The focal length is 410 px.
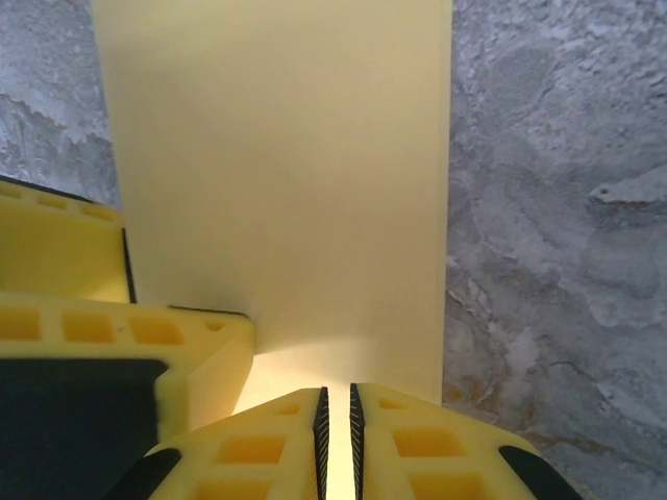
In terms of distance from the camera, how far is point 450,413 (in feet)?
0.245

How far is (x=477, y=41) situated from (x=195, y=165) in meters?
0.069

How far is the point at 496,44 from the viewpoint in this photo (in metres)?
0.074

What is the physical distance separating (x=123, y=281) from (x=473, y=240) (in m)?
0.106

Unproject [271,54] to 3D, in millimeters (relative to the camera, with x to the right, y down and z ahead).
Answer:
(-14, -44, 90)

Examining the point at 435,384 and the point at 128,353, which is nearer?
the point at 128,353

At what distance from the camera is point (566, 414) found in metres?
0.079

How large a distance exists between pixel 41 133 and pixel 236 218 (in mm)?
148

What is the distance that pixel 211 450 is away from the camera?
6.4 cm

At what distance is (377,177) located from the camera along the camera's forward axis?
0.089m

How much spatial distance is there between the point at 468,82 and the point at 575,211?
0.031 m

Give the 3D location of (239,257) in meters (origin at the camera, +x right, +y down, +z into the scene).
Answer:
(-0.025, 0.002, 0.104)

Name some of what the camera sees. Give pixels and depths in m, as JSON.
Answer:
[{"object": "paper", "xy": [280, 157], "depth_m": 0.094}]

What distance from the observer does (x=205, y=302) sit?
0.369 feet

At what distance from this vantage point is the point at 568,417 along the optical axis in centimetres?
7.8

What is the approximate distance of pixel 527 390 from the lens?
8.2 cm

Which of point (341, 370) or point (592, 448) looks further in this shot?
point (341, 370)
